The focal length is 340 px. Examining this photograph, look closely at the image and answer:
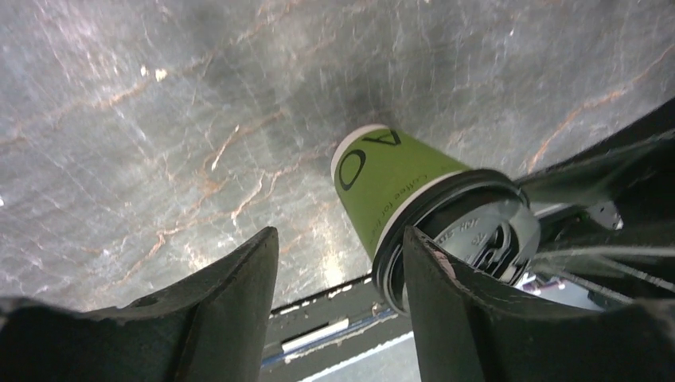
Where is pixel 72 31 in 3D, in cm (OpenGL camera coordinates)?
(-12.6, 7.5, -15.9)

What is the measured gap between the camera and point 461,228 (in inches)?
6.10

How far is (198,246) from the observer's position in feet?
0.797

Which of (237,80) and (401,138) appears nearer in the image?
(237,80)

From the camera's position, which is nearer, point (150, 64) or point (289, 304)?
point (150, 64)

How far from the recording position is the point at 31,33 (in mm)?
154

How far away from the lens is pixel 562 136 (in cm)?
33.2

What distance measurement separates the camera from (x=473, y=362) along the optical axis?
0.231ft

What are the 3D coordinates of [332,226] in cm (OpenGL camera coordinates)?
(-0.9, -2.8, -28.0)

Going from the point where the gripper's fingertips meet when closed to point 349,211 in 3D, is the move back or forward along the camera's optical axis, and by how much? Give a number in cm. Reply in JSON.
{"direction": "forward", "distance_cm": 6.3}

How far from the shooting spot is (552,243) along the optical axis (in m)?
0.181

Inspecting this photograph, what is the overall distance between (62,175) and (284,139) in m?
0.125

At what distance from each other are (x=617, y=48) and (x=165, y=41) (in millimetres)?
356

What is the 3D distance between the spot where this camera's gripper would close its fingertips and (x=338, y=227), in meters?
0.134

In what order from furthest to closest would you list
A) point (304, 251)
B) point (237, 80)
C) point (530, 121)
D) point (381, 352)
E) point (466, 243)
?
point (381, 352), point (530, 121), point (304, 251), point (237, 80), point (466, 243)

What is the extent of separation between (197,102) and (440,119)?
0.173 meters

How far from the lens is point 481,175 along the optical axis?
0.525ft

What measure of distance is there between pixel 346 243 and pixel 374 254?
0.403 feet

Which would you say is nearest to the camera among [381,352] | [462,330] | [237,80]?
[462,330]

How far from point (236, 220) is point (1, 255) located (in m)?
0.132

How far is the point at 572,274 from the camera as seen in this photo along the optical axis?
0.193 metres

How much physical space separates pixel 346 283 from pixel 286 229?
0.095 metres

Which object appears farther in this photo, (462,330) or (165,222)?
(165,222)

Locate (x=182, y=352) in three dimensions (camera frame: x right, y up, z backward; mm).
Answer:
(-29, -29, -63)

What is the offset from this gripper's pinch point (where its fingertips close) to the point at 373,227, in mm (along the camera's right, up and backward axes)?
(18, 1, -28)

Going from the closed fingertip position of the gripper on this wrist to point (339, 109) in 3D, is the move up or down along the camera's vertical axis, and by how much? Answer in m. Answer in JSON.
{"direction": "up", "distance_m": 0.074}

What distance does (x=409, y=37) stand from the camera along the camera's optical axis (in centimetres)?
22.2
